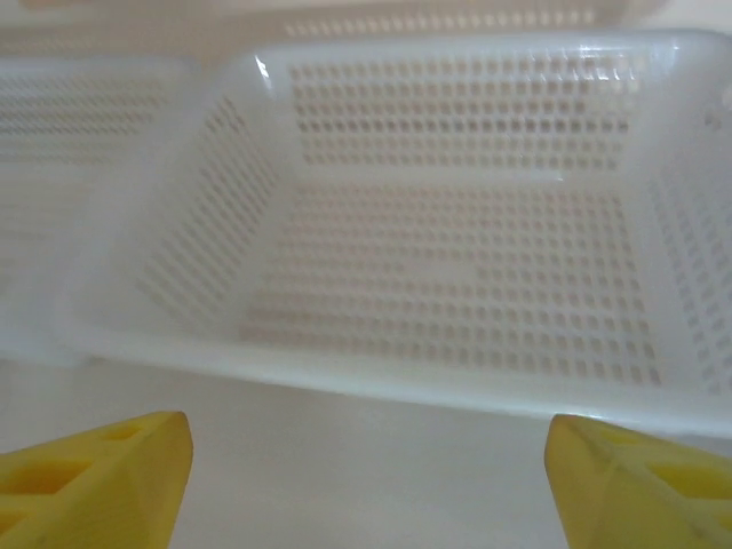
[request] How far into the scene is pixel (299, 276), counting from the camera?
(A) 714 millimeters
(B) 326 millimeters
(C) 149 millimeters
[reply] (B)
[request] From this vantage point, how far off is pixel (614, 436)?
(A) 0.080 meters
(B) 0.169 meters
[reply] (A)
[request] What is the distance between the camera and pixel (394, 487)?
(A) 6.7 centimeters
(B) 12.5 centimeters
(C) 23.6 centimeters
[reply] (C)
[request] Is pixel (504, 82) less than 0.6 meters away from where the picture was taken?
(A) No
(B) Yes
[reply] (B)
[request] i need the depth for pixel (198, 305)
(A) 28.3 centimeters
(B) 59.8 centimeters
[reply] (A)
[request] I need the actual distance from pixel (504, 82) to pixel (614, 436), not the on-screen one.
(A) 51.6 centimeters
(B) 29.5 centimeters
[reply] (B)
